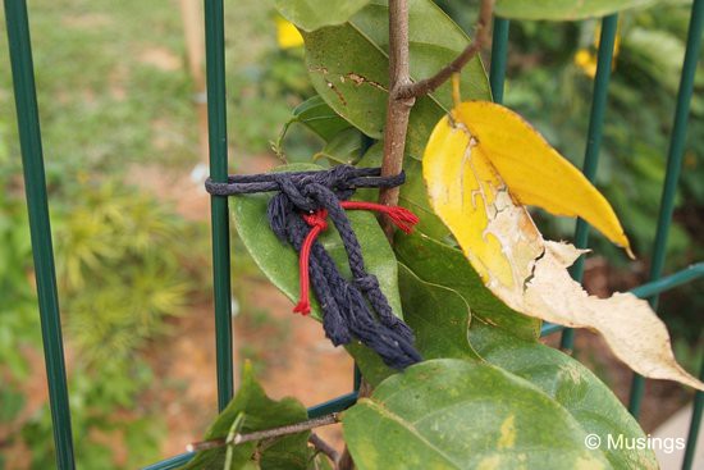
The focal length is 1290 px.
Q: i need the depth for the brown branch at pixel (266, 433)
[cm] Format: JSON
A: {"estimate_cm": 35}
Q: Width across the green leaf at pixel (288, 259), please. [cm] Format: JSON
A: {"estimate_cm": 3}
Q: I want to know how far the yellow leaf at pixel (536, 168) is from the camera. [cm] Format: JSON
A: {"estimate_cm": 34}
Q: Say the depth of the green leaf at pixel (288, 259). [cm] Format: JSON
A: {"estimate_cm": 35}
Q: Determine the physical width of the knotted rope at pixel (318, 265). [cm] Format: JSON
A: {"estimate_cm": 3}
